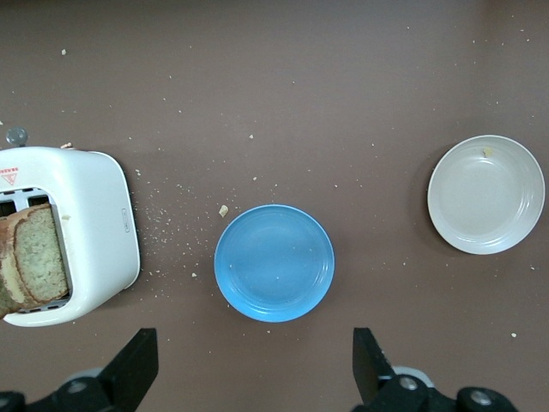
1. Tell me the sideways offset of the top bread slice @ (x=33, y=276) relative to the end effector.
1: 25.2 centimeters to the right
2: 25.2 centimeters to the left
2: 25.2 centimeters to the left
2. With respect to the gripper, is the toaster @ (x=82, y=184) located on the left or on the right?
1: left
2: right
1: left
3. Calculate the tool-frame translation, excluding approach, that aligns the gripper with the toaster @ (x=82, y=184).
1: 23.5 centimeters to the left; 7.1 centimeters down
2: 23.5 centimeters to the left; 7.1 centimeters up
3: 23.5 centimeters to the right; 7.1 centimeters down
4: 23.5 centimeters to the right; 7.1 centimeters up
2: 23.5 centimeters to the left; 7.1 centimeters up
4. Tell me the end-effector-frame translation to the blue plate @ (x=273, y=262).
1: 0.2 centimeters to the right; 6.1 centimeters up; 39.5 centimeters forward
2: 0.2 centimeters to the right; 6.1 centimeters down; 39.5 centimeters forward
2: 0.2 centimeters to the right; 6.1 centimeters down; 39.5 centimeters forward
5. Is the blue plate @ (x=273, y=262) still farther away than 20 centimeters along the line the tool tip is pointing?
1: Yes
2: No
1: Yes
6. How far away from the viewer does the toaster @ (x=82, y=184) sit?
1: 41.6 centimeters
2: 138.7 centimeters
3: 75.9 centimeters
1: 41.6 centimeters
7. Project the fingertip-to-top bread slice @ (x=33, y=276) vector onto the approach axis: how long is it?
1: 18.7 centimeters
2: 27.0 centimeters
1: 18.7 centimeters
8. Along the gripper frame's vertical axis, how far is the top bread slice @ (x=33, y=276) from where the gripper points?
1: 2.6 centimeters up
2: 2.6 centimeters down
2: 2.6 centimeters down
